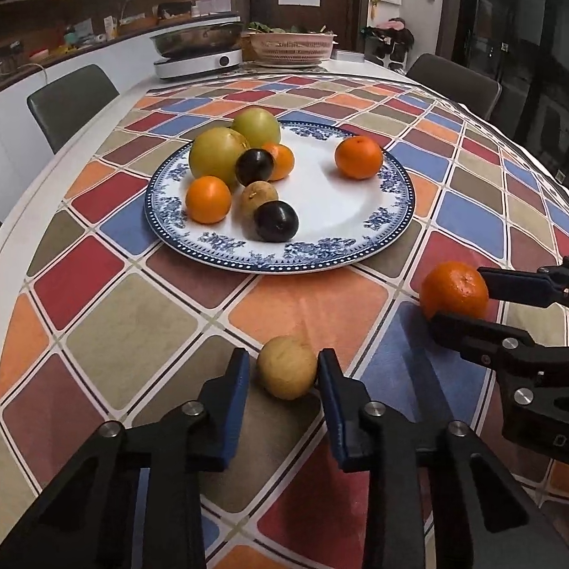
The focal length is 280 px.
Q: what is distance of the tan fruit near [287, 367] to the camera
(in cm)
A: 10.7cm
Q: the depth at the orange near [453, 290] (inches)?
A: 4.7in
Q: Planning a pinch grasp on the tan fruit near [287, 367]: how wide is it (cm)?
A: 2.4cm
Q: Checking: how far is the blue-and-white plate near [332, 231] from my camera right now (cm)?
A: 17.7cm
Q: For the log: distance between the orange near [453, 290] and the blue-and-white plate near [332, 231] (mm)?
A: 86mm
